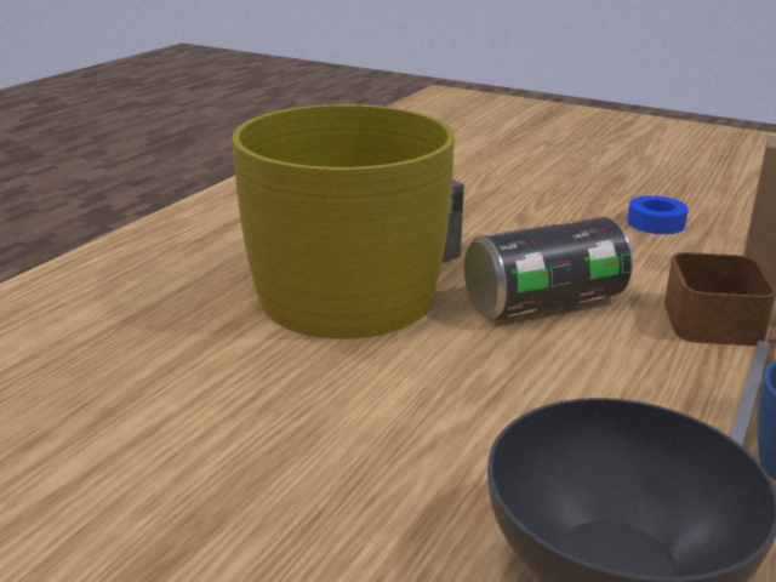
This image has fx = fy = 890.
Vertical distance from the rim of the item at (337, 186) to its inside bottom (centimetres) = 13.2
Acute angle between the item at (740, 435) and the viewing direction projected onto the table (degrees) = 27
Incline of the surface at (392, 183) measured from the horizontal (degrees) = 90
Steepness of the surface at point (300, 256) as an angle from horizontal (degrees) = 86
